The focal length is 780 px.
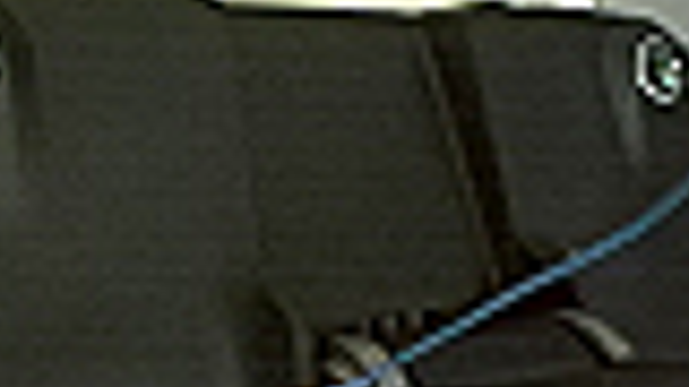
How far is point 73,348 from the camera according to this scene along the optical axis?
0.409m

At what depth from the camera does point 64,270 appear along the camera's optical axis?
42.1 centimetres

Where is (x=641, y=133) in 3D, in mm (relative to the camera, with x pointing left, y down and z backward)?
(-235, -47, -650)

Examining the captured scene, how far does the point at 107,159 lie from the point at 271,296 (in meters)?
0.125

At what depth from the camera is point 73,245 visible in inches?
16.82

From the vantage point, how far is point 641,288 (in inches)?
23.81

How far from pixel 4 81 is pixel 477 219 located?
0.336 meters

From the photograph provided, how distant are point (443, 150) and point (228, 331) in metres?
0.240

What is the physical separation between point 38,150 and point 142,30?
101mm

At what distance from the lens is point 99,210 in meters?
0.438

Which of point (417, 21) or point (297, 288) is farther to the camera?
point (417, 21)

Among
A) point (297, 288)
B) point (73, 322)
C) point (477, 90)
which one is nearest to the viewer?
point (73, 322)

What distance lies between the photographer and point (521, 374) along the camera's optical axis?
413 millimetres

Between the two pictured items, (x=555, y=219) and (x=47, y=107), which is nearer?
(x=47, y=107)

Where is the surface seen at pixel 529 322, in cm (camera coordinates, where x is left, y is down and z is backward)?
(-10.6, 7.5, -45.5)

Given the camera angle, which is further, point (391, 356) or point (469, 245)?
point (469, 245)

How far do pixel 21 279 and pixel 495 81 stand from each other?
1.193 ft

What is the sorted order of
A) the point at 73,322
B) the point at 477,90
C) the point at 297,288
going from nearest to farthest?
the point at 73,322
the point at 297,288
the point at 477,90

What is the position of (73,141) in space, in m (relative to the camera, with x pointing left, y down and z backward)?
(0.157, -0.030, -0.444)

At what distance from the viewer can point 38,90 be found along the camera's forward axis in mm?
444

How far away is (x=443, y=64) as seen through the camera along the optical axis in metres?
0.618

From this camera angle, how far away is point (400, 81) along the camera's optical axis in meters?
0.608

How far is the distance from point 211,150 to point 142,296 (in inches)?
3.95
